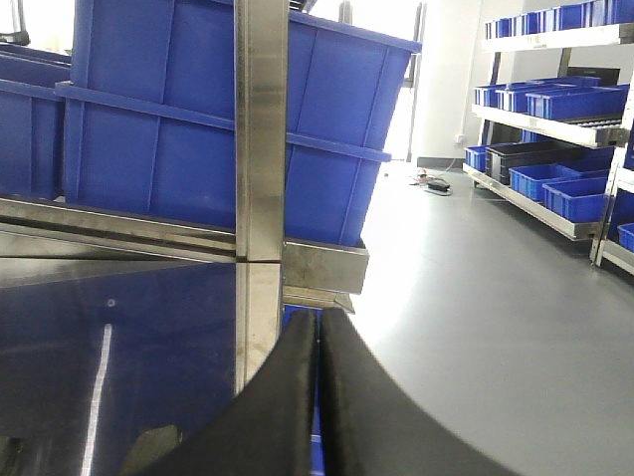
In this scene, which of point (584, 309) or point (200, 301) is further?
point (584, 309)

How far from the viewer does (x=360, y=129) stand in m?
0.728

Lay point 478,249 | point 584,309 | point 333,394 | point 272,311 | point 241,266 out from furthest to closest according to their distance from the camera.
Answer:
1. point 478,249
2. point 584,309
3. point 241,266
4. point 272,311
5. point 333,394

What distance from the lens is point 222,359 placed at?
452 millimetres

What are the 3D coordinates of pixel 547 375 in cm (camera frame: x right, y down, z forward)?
(92.3, 55.1, 200.4)

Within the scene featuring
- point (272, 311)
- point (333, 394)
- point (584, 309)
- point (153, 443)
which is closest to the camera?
point (333, 394)

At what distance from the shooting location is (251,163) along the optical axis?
63.3cm

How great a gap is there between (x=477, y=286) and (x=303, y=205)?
2.234 meters

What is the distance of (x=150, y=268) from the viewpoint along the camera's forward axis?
0.628 meters

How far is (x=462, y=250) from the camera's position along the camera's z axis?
3.257 metres

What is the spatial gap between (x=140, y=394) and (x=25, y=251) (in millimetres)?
361

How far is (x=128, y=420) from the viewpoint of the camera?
1.220ft

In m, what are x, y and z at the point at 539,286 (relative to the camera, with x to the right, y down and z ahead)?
(1.252, 0.271, 2.796)

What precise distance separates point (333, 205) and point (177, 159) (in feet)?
0.797

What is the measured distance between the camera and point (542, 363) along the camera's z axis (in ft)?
6.845

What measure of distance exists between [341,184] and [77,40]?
16.23 inches

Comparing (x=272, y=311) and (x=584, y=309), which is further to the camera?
(x=584, y=309)

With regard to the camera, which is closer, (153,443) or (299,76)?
(153,443)

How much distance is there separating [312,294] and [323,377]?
673mm

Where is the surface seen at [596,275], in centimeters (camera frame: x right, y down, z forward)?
(166.0, 22.1, 295.8)

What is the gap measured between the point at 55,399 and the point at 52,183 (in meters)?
0.474

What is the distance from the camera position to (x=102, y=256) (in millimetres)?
663

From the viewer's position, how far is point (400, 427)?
7.1 centimetres
